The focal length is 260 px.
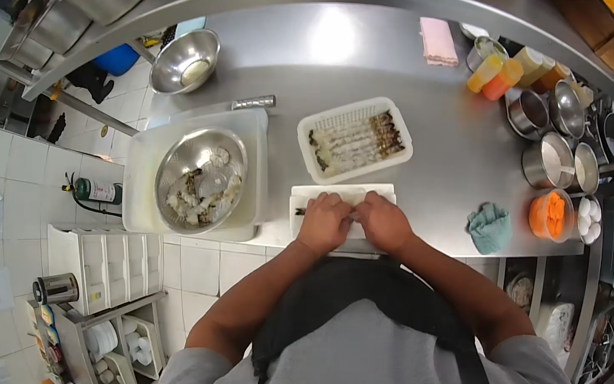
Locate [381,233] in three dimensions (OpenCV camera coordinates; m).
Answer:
(0.137, 0.075, 0.460)

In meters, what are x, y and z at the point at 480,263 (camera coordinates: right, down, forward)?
(0.997, 0.402, 1.210)

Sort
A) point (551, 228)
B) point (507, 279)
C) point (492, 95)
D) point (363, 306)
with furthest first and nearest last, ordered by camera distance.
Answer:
point (507, 279) → point (492, 95) → point (551, 228) → point (363, 306)

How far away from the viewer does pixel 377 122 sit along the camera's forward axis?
57.1 centimetres

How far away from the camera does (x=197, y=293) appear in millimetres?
1448

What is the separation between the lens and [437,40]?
596mm

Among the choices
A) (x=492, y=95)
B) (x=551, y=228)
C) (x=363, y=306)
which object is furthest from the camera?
(x=492, y=95)

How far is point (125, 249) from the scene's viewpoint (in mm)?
1121

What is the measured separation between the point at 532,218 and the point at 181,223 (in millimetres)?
887

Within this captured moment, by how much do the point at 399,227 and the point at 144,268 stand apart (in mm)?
1468

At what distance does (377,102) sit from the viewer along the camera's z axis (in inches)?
21.65

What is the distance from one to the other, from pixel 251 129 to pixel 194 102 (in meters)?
0.24

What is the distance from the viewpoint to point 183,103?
682 millimetres

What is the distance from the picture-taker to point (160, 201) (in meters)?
0.52

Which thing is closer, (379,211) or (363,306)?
(363,306)

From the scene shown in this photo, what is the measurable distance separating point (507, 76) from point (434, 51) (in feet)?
0.73

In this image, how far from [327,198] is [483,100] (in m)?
0.58

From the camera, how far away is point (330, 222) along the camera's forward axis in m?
0.49

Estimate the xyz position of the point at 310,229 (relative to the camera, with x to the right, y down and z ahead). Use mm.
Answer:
(7, 71, 495)

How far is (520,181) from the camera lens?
0.56 m

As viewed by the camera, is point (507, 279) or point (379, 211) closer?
point (379, 211)

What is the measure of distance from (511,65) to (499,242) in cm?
45.1
